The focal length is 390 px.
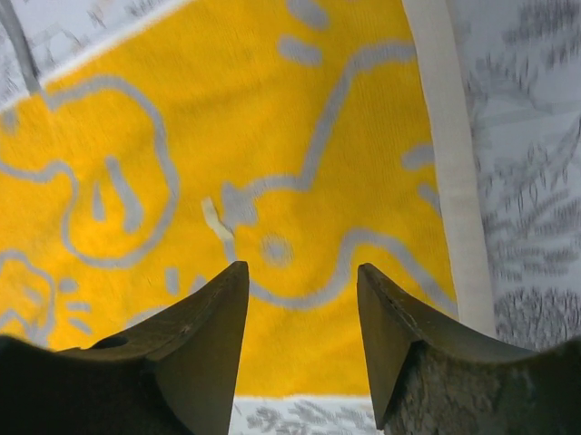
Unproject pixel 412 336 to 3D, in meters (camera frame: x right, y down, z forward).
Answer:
(0.024, 0.024, 0.076)

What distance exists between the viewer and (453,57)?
159 mm

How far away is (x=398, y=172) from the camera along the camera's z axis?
0.18 meters

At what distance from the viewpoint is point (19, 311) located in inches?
13.36

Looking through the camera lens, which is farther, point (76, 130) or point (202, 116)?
point (76, 130)

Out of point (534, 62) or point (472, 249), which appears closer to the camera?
point (534, 62)

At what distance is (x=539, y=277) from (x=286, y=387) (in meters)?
0.16

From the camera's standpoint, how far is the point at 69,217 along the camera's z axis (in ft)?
0.91

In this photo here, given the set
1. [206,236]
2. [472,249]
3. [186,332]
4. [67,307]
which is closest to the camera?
[186,332]

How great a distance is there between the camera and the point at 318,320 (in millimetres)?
221

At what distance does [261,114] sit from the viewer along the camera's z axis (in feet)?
0.65

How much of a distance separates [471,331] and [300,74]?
0.465 feet

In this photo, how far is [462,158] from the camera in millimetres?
169

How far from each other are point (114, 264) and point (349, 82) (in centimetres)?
19.9

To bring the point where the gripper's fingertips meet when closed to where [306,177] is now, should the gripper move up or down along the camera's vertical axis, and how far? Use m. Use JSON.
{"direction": "up", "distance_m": 0.040}

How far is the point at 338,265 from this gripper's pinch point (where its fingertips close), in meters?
0.06

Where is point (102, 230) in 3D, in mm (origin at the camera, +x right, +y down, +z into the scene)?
(-126, 9, 267)

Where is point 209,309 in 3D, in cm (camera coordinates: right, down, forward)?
(-1.9, 2.2, 9.4)

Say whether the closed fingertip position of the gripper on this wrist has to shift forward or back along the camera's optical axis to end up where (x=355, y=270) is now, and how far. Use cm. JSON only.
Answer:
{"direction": "forward", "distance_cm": 5.5}

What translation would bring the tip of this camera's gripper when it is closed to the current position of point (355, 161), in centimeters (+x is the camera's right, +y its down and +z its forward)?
(2.7, -4.6, 3.8)

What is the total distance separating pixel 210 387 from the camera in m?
0.09

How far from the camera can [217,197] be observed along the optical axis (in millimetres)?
223

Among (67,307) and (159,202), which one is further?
(67,307)

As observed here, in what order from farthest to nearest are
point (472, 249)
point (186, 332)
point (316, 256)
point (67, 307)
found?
point (67, 307) → point (316, 256) → point (472, 249) → point (186, 332)

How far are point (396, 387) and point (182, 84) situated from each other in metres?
0.18

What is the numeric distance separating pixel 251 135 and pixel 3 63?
0.18 metres

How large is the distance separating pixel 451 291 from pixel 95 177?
0.731ft
